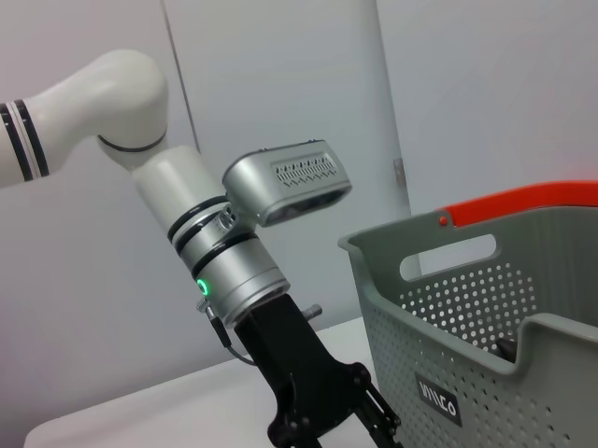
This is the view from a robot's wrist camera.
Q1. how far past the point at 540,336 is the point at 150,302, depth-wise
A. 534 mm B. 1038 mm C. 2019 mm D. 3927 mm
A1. A

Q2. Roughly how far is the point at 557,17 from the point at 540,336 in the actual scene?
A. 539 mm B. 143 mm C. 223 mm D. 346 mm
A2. A

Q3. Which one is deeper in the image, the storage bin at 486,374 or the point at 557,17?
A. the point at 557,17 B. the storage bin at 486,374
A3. A

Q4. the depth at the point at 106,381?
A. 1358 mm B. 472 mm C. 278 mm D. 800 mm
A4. D

